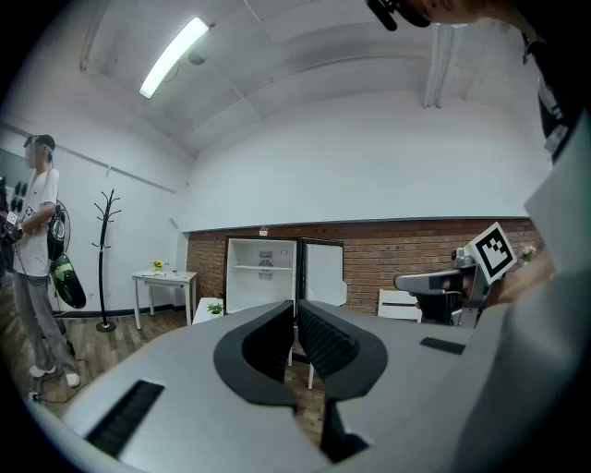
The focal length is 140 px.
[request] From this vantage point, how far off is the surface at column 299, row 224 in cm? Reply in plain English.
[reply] The depth is 140 centimeters.
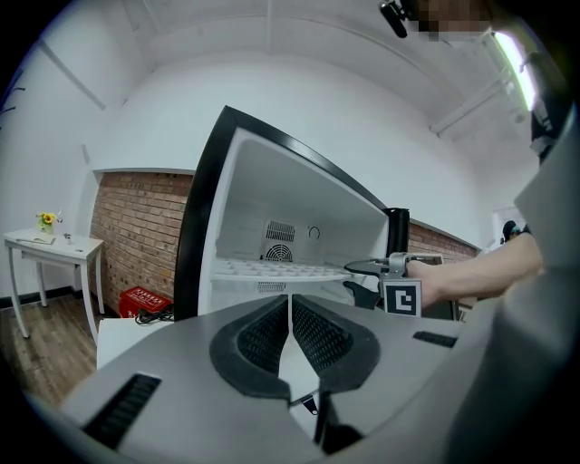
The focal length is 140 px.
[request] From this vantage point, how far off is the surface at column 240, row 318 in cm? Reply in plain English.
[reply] The depth is 7 centimeters.
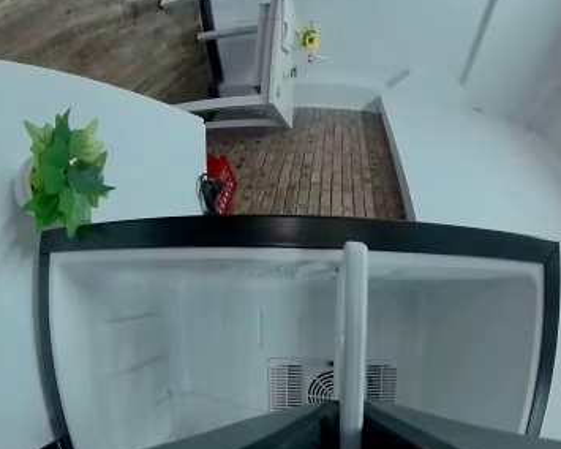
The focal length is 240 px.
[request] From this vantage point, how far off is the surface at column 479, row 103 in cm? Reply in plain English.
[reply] The depth is 172 centimeters.
